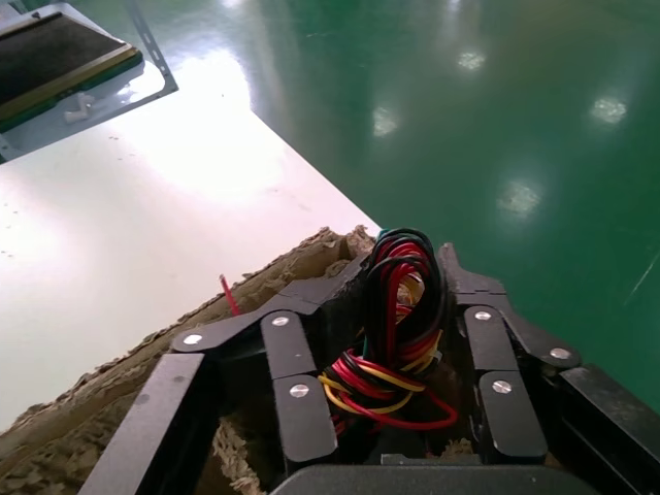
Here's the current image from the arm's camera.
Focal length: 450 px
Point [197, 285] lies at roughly 57 centimeters from the camera.
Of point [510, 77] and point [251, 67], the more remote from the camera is point [251, 67].
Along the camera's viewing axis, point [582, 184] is 143 centimeters out.
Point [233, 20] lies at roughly 268 centimeters from the camera.
